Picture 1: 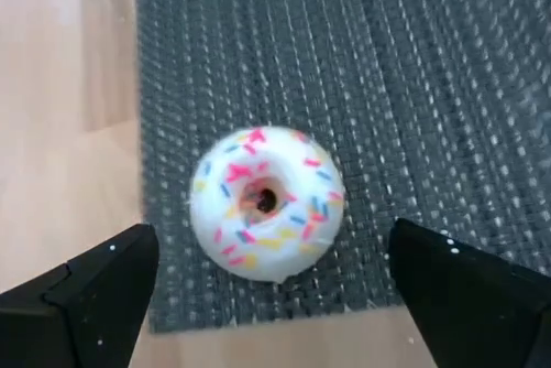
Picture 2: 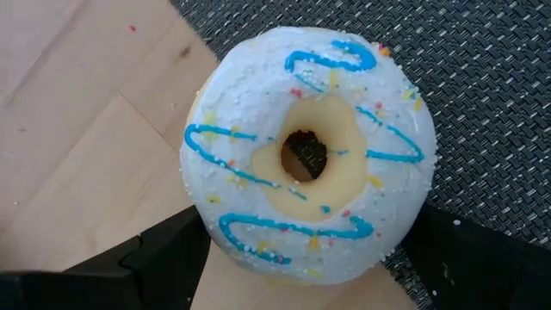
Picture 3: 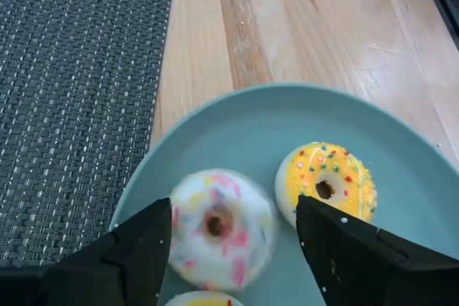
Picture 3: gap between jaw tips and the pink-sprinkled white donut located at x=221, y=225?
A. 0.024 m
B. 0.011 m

B

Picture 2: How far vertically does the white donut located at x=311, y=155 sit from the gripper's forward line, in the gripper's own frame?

0.020 m up

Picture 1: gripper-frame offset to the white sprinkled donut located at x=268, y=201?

0.002 m left, 0.008 m up and 0.004 m forward

